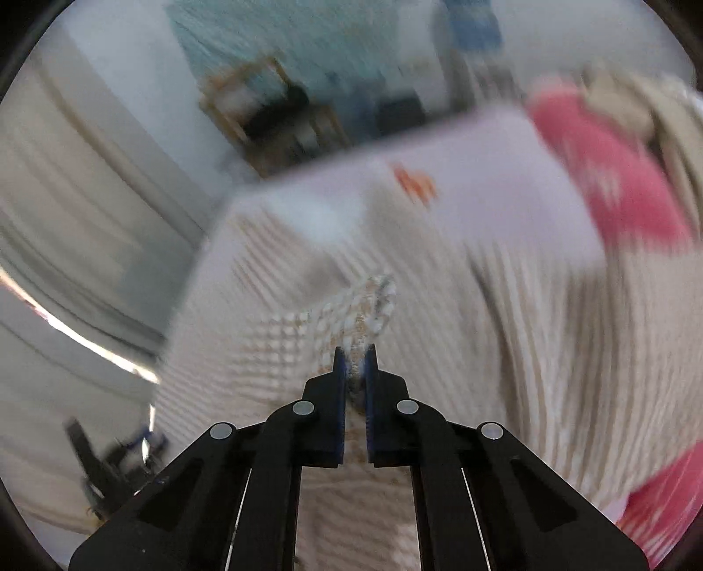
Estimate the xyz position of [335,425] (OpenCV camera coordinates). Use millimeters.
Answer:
(-7, 41, 74)

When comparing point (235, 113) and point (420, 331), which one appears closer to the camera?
point (420, 331)

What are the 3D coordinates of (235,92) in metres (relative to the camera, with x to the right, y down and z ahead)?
(-0.652, -1.044, 1.049)

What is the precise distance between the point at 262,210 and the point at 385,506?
0.432m

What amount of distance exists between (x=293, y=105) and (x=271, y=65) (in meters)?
0.624

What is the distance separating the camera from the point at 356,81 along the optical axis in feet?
3.757

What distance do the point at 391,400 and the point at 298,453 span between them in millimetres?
37

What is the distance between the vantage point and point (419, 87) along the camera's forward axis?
1.153m

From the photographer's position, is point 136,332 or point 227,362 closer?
point 227,362

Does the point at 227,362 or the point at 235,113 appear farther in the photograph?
the point at 235,113

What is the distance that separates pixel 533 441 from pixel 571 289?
11.6cm

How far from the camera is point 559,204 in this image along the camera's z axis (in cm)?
20.8

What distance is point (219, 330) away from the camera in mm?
287

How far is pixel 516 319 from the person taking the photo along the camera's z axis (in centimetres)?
16.0

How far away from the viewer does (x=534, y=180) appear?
23.6 centimetres

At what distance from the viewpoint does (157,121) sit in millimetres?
865

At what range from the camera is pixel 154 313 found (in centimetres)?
105.4
